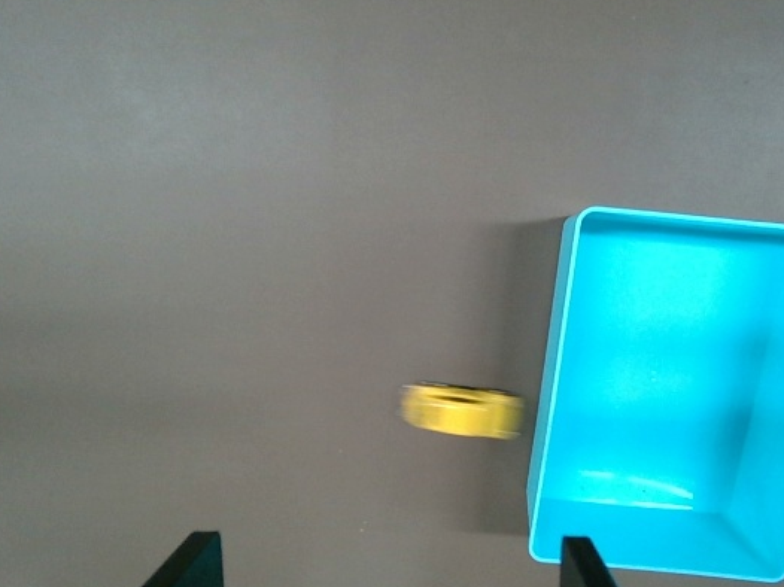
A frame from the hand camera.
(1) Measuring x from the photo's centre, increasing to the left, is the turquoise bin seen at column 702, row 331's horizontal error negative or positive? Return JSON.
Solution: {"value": "negative"}
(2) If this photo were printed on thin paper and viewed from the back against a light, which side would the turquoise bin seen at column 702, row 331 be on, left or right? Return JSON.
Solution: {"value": "left"}
